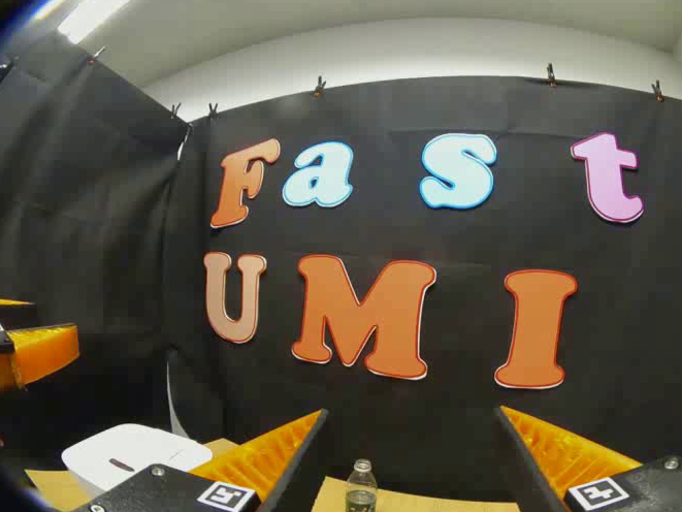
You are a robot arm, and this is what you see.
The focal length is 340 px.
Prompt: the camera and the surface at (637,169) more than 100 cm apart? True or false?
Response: False

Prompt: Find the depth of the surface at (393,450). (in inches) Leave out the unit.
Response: 26.8

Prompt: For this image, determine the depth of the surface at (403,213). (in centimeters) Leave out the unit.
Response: 78.8

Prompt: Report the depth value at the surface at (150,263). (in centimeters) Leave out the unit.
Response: 106.9

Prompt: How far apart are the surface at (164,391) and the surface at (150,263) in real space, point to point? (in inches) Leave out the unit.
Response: 20.6

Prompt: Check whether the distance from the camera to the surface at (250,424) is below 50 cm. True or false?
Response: False

